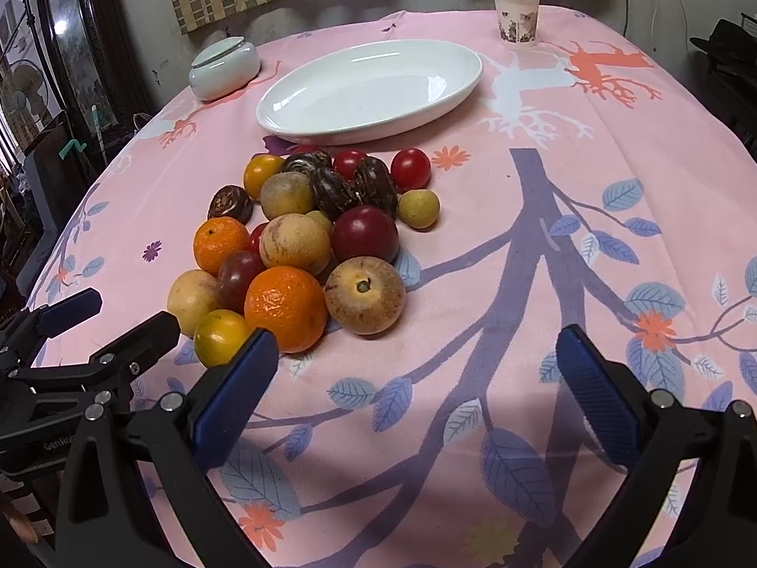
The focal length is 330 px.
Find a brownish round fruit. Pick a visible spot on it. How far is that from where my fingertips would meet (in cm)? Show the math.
Where the fingertips would meet: at (421, 326), depth ≈ 12.9 cm
Brownish round fruit: at (364, 292), depth ≈ 16.3 cm
Forward = object depth − fingertip depth = 16.3 − 12.9 = 3.4 cm
Right of the fingertips ≈ -2.8 cm
Down from the fingertips ≈ -0.8 cm
Distance = √(forward² + right² + down²) = √(3.4² + (-2.8)² + (-0.8)²) = 4.5 cm
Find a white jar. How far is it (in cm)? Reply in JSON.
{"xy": [226, 64], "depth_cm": 43.9}
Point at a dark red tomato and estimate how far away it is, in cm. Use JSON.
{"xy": [409, 169], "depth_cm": 23.7}
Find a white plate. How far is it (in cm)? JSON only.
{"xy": [385, 88], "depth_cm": 36.6}
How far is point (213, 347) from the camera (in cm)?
14.7
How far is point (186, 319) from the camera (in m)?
0.168
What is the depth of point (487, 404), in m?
0.144
